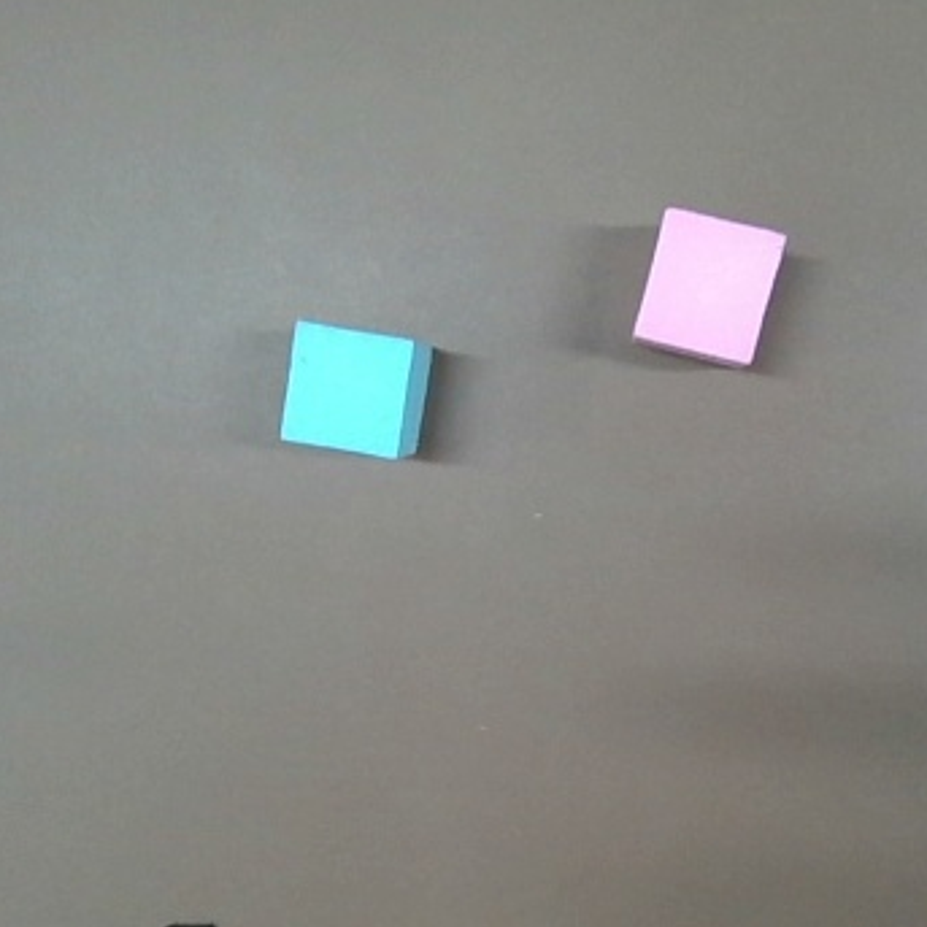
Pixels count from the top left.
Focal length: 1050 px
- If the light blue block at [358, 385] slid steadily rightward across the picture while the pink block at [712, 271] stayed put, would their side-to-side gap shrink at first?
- yes
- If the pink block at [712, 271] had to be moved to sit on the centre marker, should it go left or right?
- left
